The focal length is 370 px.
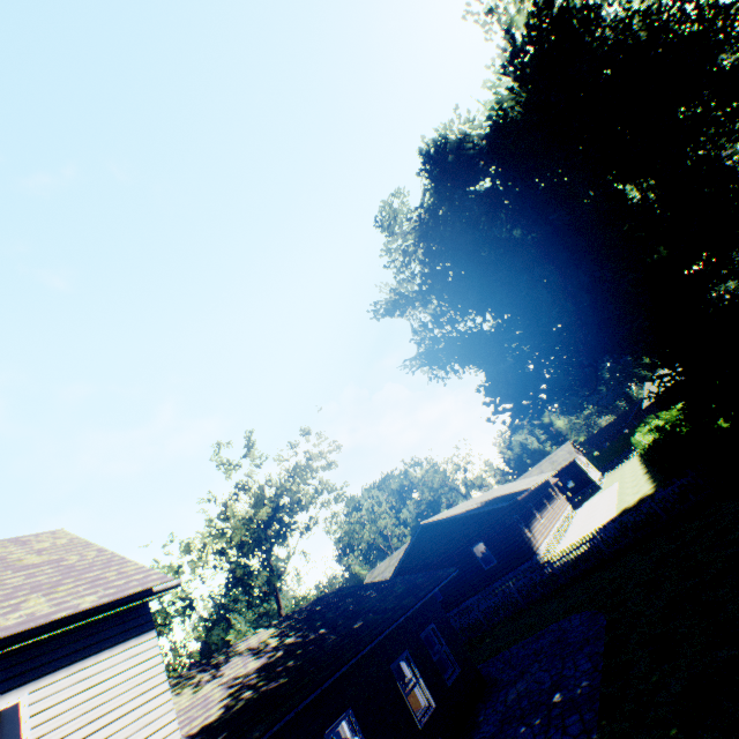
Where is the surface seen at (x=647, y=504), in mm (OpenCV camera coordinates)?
(12565, 6087, 16719)

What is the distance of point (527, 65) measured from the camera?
1867cm

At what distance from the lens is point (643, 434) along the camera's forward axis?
116ft

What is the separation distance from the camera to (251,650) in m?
12.0

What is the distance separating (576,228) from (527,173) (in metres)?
6.24

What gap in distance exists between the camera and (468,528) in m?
25.8

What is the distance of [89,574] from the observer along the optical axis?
8750mm

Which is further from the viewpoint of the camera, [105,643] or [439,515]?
[439,515]

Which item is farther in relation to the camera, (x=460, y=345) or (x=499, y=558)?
(x=460, y=345)

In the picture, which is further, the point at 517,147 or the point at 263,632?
the point at 517,147

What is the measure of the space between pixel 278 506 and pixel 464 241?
25.1 m

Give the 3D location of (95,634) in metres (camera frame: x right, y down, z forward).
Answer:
(-5.34, 5.16, 7.19)

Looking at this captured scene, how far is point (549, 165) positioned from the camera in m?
21.9

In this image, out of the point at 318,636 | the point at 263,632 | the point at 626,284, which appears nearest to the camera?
the point at 318,636

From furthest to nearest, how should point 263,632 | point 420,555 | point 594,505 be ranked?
point 594,505, point 420,555, point 263,632

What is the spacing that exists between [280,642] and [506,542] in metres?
17.4

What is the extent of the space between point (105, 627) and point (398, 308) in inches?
1106

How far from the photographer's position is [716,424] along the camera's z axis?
15.1 metres

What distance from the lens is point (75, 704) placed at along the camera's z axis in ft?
21.0

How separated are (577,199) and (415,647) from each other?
25393 mm

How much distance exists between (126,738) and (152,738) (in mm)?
457

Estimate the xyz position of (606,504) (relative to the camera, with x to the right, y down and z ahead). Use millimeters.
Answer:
(20731, 11752, 32281)

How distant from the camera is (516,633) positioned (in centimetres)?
1628
